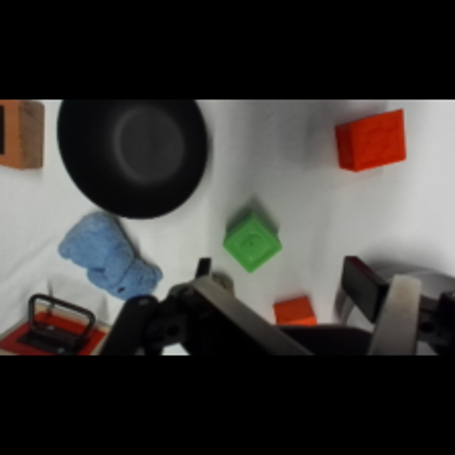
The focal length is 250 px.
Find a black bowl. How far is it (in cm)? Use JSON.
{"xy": [133, 159], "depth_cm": 34.0}
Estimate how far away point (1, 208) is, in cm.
37.6
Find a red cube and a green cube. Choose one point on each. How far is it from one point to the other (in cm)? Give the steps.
Red cube: at (376, 141), depth ≈ 27.1 cm
Green cube: at (250, 242), depth ≈ 31.6 cm
Difference in the image plane ≈ 17.7 cm
Depth difference = 31.6 - 27.1 = 4.5 cm
Straight-line distance = √(difference in the image plane² + depth difference²) = √(17.7² + 4.5²) = 18.3 cm
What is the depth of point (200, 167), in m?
0.29
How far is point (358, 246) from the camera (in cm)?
35.6
